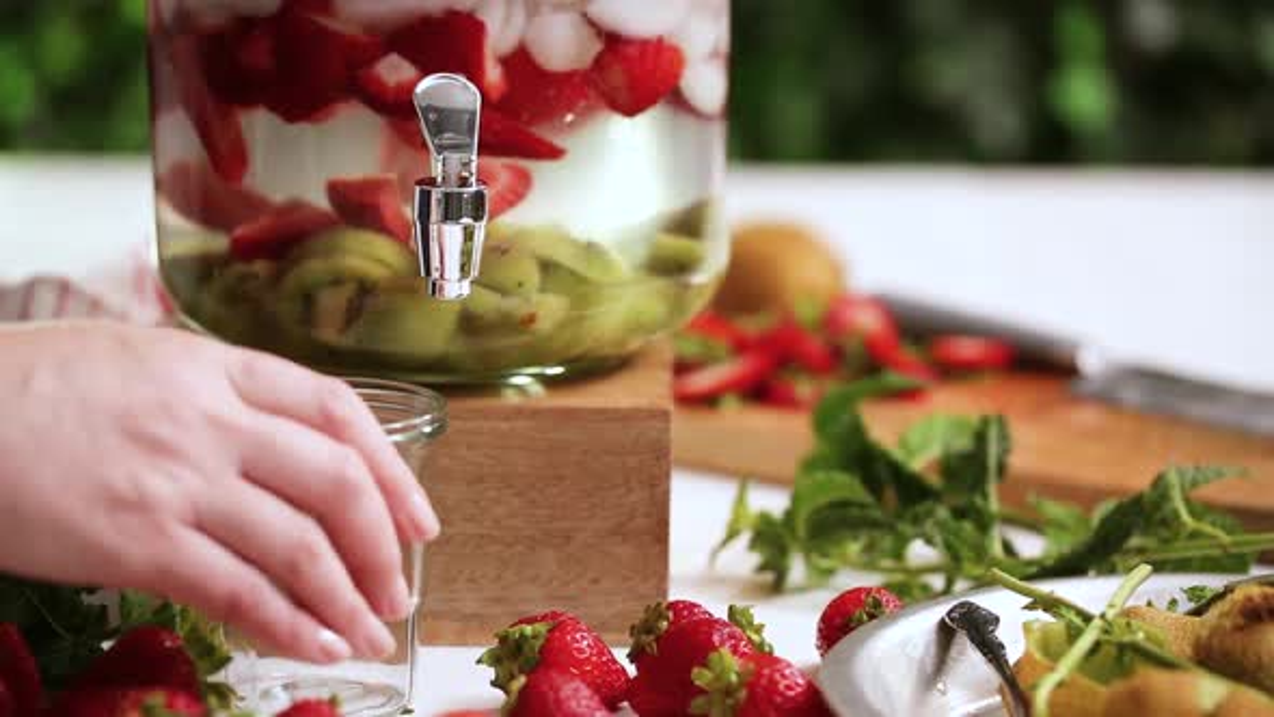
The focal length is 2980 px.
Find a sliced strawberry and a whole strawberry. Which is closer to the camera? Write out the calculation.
Sliced strawberry: pixel (210, 115), depth ≈ 105.2 cm
Whole strawberry: pixel (143, 664), depth ≈ 91.8 cm
Compare the depths: 91.8 < 105.2
Answer: whole strawberry
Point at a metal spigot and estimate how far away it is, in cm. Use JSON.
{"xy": [450, 186], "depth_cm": 97.6}
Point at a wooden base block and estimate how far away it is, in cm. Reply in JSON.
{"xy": [551, 506], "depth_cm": 107.7}
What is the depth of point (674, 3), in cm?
105.0
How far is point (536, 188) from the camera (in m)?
1.036
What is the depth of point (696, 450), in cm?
141.8
